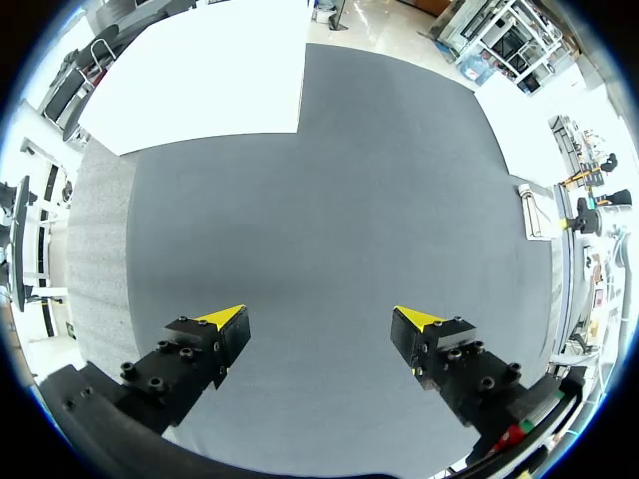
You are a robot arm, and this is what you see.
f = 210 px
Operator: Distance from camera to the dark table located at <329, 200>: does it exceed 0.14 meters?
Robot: Yes
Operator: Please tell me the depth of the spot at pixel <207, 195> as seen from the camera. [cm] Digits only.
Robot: 28.2
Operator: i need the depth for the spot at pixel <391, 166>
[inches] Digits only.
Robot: 13.1
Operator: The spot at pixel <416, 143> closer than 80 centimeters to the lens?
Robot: Yes
